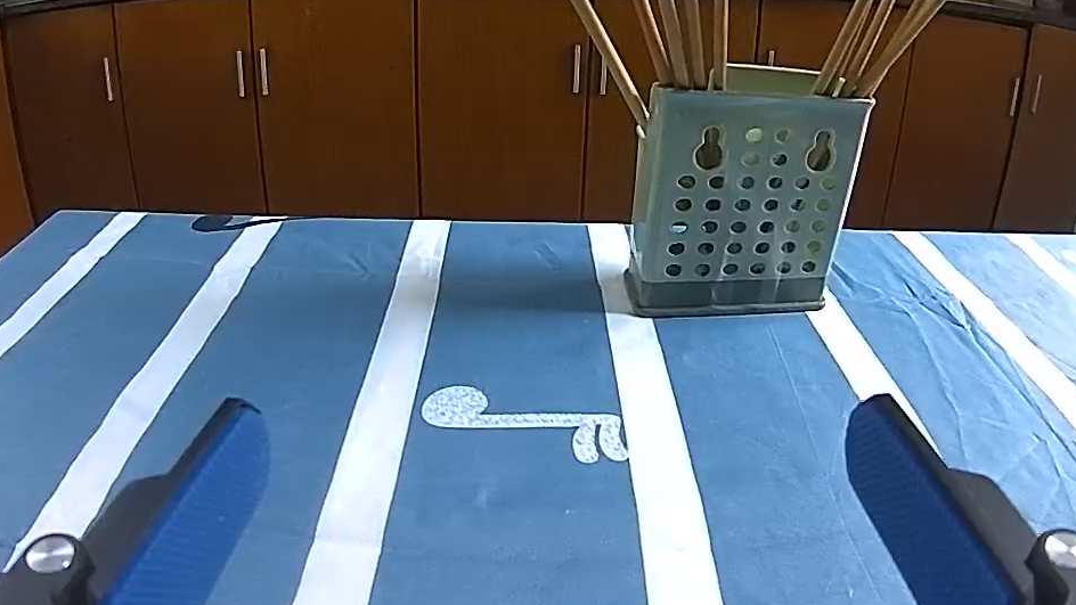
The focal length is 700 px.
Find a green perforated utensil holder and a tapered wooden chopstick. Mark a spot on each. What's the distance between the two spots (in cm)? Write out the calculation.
Green perforated utensil holder: at (743, 181), depth ≈ 39.1 cm
Tapered wooden chopstick: at (661, 57), depth ≈ 35.2 cm
Difference in the image plane ≈ 8.1 cm
Depth difference = 39.1 − 35.2 = 3.9 cm
Total distance = √(difference in the image plane² + depth difference²) = √(8.1² + 3.9²) = 9.0 cm
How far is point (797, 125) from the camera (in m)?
0.37
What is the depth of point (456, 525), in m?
0.26
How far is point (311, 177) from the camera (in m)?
1.55
